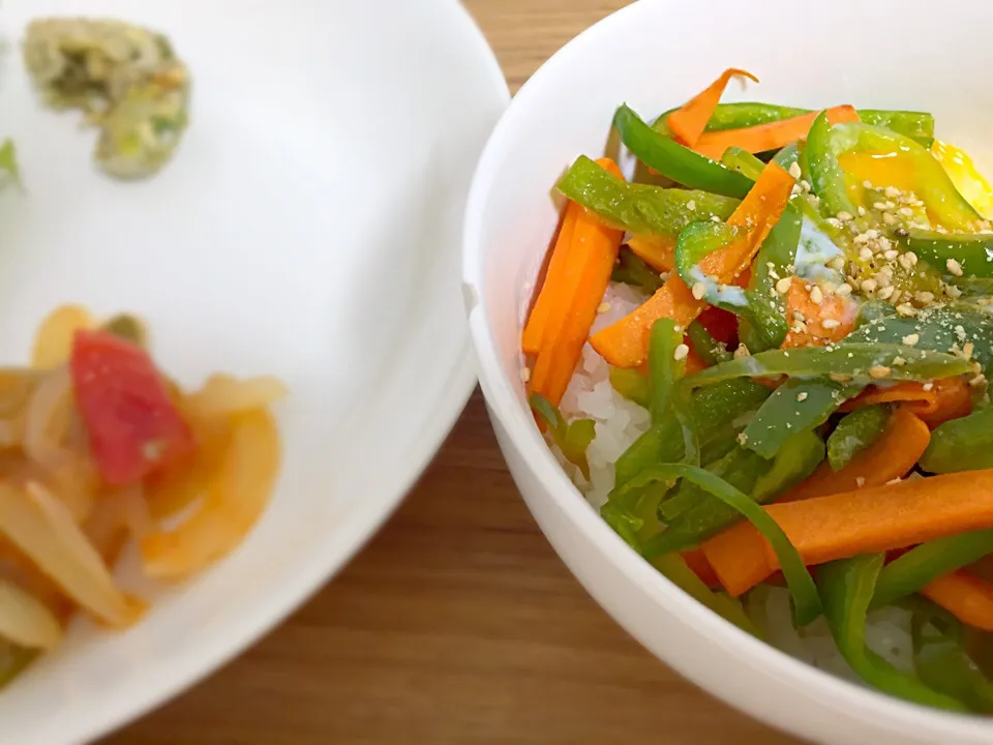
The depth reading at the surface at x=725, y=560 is 20.8 centimeters.
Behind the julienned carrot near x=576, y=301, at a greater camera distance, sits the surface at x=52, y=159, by 6.9 centimeters.
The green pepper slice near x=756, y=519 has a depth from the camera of 19.9 centimeters.
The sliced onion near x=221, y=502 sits 24.1 centimeters from the camera.
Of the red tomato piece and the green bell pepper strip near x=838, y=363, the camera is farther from the red tomato piece.
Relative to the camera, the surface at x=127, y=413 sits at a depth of 24.6 centimeters.
